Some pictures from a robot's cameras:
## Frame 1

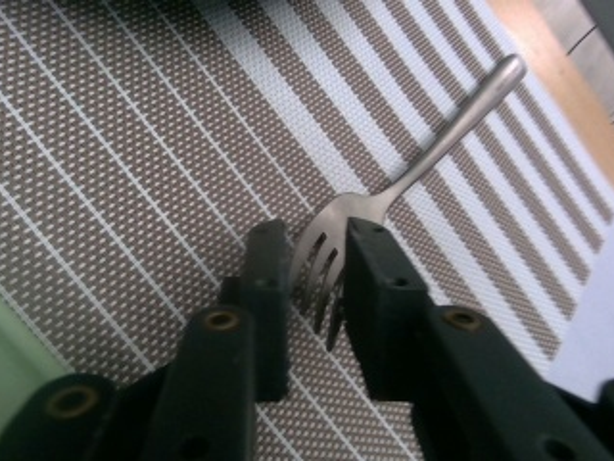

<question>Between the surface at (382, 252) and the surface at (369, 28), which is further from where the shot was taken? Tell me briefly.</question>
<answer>Farther: the surface at (369, 28)</answer>
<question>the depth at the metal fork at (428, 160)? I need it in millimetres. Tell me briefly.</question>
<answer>It's 150 mm away.</answer>
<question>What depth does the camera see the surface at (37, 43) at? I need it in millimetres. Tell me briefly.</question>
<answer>Somewhere near 96 mm.</answer>
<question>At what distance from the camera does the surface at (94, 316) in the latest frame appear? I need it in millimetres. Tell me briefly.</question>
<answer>That's 90 mm.</answer>
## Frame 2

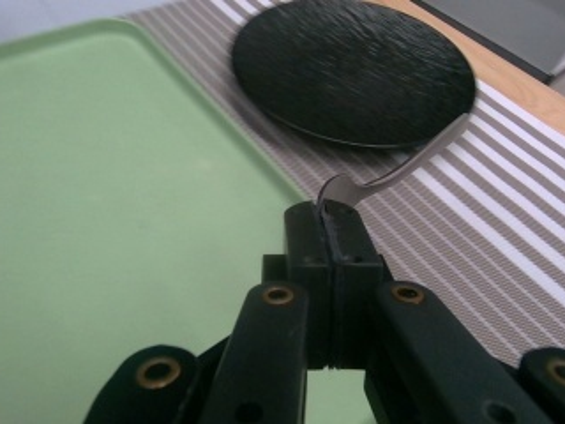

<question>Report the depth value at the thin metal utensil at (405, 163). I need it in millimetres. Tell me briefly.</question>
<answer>Estimated at 282 mm.</answer>
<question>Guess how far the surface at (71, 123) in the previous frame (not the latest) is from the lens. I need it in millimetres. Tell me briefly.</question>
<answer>I'd estimate 96 mm.</answer>
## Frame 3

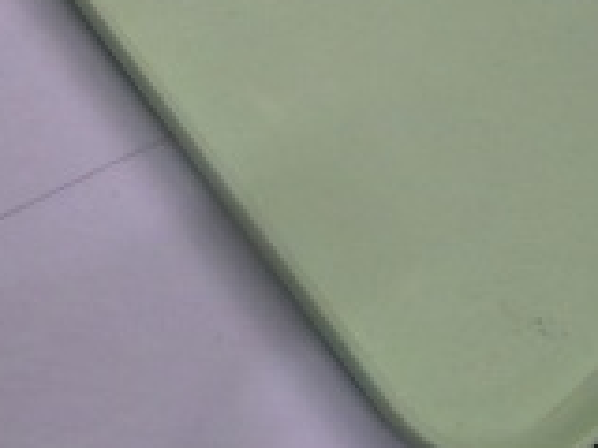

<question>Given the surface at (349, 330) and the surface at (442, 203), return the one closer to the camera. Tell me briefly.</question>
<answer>That's the surface at (349, 330).</answer>
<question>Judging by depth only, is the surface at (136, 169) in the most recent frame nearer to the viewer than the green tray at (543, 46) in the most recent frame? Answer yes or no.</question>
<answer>yes</answer>
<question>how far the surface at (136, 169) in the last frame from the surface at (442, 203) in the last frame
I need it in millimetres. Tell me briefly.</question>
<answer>~79 mm</answer>
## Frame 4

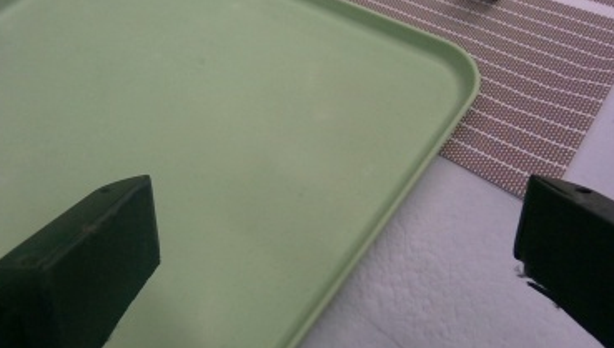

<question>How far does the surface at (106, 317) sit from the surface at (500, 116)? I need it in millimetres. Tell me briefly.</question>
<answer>Roughly 209 mm.</answer>
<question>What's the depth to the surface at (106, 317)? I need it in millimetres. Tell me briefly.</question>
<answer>Around 70 mm.</answer>
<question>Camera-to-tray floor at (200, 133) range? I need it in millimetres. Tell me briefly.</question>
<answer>Approximately 221 mm.</answer>
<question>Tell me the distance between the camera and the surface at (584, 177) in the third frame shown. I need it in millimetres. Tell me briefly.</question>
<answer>229 mm from the camera.</answer>
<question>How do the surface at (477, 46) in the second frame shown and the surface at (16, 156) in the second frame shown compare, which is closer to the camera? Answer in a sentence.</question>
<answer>The surface at (16, 156) in the second frame shown is the nearer one.</answer>
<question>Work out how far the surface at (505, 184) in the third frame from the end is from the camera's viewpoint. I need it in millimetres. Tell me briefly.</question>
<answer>That's 282 mm.</answer>
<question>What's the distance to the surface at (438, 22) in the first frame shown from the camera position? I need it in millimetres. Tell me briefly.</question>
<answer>That's 181 mm.</answer>
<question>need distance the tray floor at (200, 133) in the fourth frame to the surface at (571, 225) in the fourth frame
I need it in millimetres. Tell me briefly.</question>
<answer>192 mm or so.</answer>
